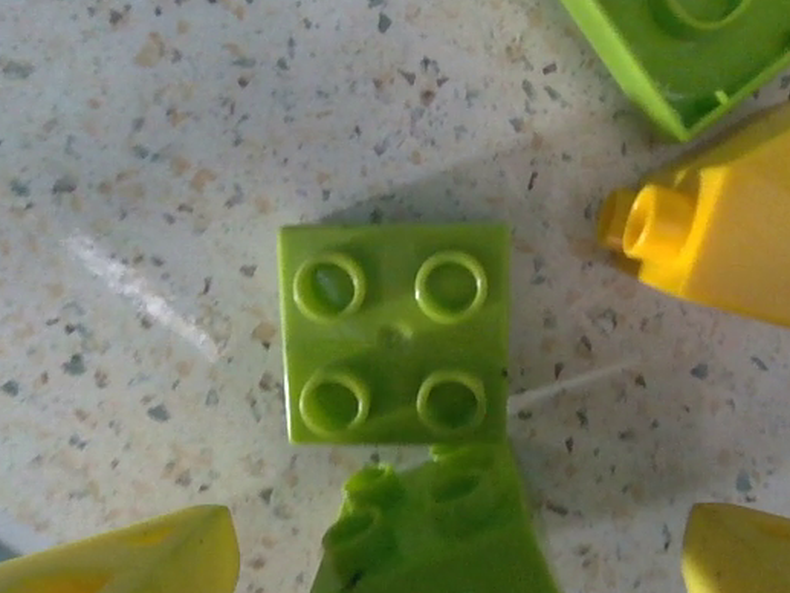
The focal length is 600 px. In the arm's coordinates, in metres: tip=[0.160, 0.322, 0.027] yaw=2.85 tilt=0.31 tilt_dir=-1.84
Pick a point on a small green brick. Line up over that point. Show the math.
Small green brick: pixel (433, 583)
Spot straight below the gripper: (458, 535)
Offset right in the image: about -0.004 m
Offset up in the image: about 0.002 m
Image right, in the arm's axes = (cos(yaw), sin(yaw)) = (cos(2.85), sin(2.85)) = (-0.958, 0.287)
Image up, in the arm's axes = (-sin(yaw), cos(yaw)) = (-0.287, -0.958)
Move = offset right * image right + offset up * image up = -0.004 * (-0.958, 0.287) + 0.002 * (-0.287, -0.958) = (0.003, -0.003) m
New position = tip + move = (0.160, 0.322) + (0.003, -0.003) = (0.163, 0.319) m
Length of the move = sqrt(0.003^2 + (-0.003)^2) = 0.004 m
Lined up already (within 0.02 m)? 0.004 < 0.02, so yes
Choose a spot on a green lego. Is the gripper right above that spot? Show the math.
Green lego: pixel (395, 311)
Spot straight below the gripper: (458, 535)
Offset right in the image: about -0.009 m
Offset up in the image: about 0.036 m
Image right, in the arm's axes = (cos(yaw), sin(yaw)) = (cos(2.85), sin(2.85)) = (-0.958, 0.287)
Image up, in the arm's axes = (-sin(yaw), cos(yaw)) = (-0.287, -0.958)
Move = offset right * image right + offset up * image up = -0.009 * (-0.958, 0.287) + 0.036 * (-0.287, -0.958) = (-0.002, -0.037) m
New position = tip + move = (0.160, 0.322) + (-0.002, -0.037) = (0.158, 0.285) m
Length of the move = sqrt((-0.002)^2 + (-0.037)^2) = 0.037 m
Lined up (within 0.02 m)? 0.037 >= 0.02, so no
